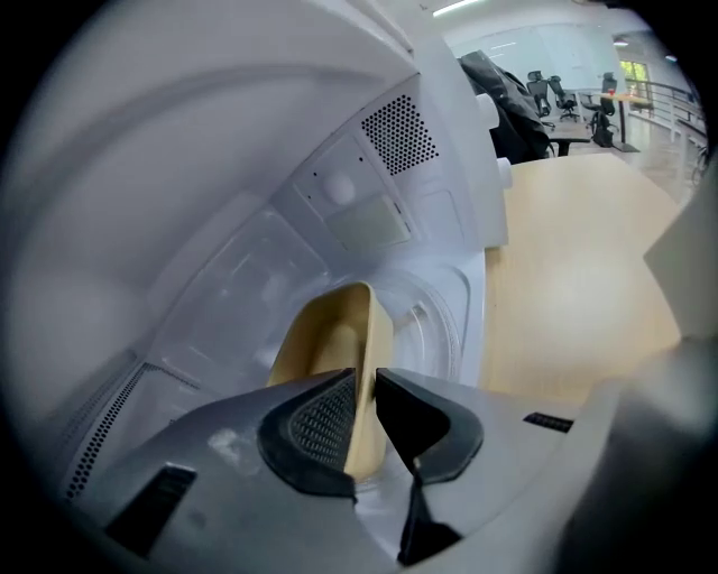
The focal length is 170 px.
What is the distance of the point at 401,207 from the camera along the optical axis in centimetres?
16.4

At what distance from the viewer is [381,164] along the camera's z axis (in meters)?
0.136

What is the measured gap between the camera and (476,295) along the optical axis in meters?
0.142

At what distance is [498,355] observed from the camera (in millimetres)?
134

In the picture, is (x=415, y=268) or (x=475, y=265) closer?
(x=475, y=265)

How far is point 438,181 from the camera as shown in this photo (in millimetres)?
130

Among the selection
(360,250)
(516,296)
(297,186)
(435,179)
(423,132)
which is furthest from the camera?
(360,250)

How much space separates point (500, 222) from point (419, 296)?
135mm

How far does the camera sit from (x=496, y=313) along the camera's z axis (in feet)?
0.512

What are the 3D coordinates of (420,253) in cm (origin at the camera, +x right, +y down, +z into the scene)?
(7.2, -4.0, 19.9)

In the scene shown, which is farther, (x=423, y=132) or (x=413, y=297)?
(x=413, y=297)

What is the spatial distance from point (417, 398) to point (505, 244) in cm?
22.6

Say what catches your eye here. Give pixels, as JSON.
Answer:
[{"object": "clear glass turntable", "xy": [432, 325]}, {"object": "container", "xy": [325, 336]}]

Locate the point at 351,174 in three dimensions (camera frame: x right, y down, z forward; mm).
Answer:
(-9, -113, 153)

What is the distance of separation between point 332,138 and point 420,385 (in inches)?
8.07

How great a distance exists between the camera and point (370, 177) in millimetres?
150

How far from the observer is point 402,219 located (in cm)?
17.3

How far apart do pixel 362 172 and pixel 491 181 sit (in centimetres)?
13.3
